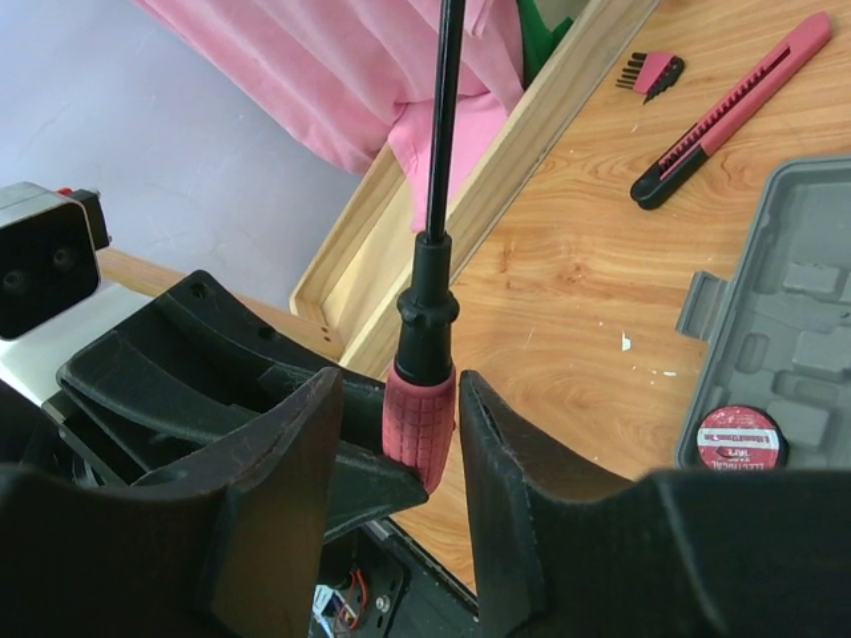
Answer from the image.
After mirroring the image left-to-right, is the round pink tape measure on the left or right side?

left

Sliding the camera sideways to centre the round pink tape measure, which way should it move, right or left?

right

